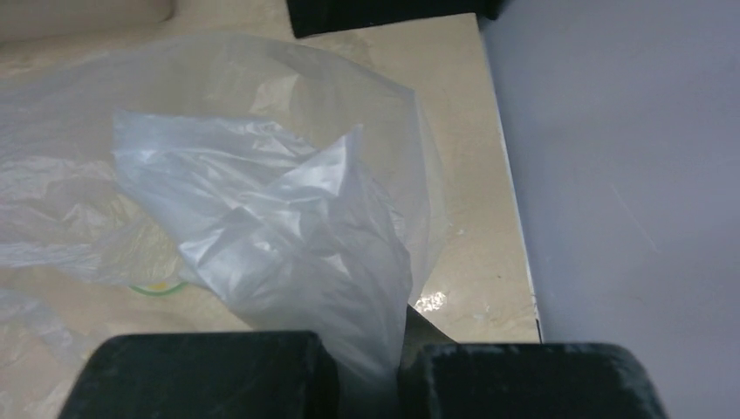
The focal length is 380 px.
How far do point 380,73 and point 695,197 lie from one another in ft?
0.840

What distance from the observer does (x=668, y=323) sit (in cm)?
26.4

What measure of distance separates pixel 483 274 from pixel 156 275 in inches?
11.81

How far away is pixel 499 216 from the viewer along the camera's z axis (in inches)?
14.48

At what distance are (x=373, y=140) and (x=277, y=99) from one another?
89mm

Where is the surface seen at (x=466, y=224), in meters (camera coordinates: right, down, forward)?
(0.086, 0.010, 0.365)

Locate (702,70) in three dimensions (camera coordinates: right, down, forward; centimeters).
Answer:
(17.8, -7.9, 20.5)

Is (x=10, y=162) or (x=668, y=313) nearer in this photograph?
(x=668, y=313)

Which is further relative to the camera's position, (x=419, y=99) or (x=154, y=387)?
(x=419, y=99)

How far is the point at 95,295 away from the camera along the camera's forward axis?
328 millimetres

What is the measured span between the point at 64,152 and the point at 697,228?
0.460 metres

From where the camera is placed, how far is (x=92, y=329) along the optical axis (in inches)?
12.87

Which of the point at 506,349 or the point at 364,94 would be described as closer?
the point at 506,349

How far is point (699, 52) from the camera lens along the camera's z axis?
20.5cm

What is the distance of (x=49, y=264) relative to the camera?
0.312 metres

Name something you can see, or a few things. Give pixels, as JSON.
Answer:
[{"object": "clear grocery bag", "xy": [263, 200]}]

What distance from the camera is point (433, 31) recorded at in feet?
1.159

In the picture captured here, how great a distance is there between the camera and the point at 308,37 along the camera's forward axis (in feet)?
1.118
